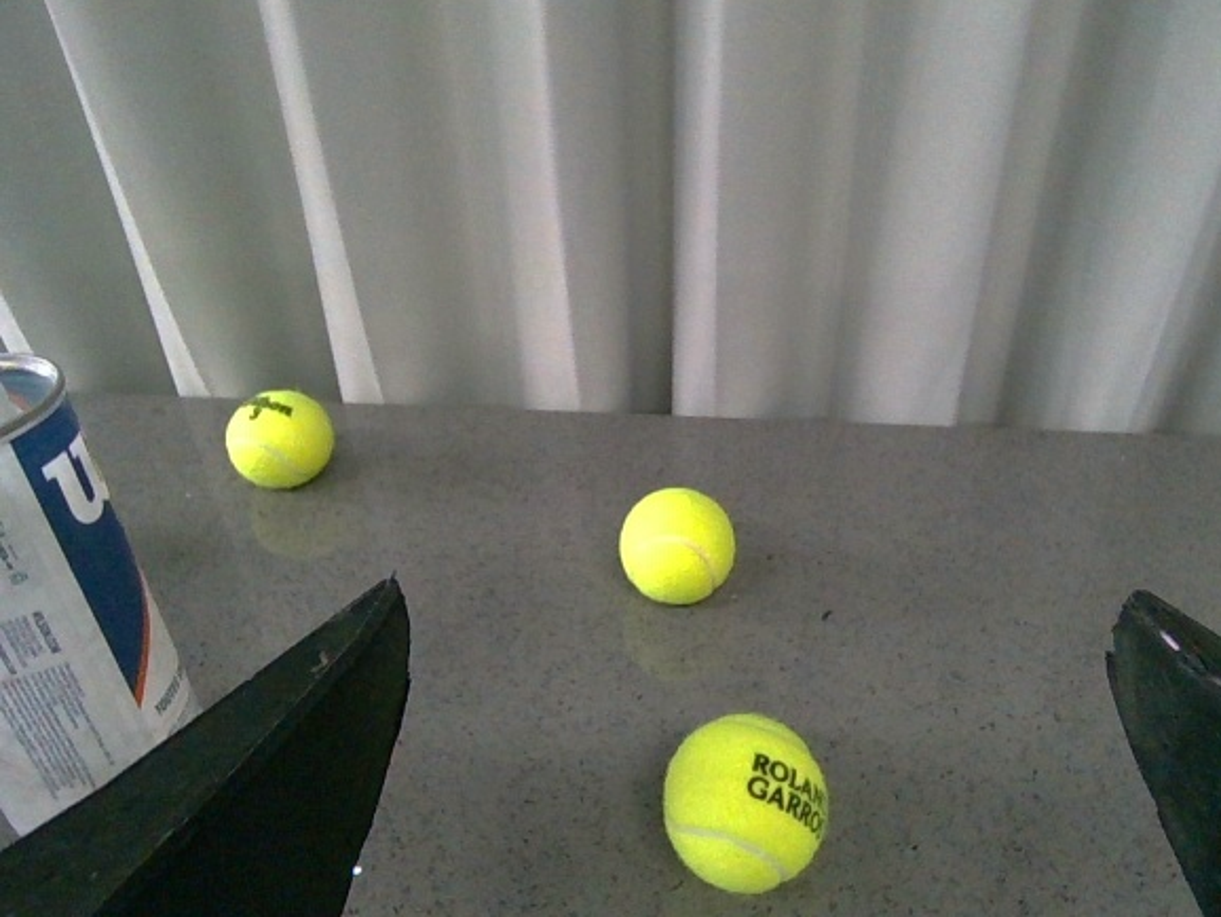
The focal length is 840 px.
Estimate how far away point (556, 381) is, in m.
0.704
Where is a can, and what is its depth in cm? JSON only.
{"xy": [96, 689], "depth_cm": 29.7}
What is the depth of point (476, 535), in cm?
56.3
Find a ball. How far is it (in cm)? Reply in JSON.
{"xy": [744, 795], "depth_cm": 32.1}
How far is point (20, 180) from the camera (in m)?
0.638
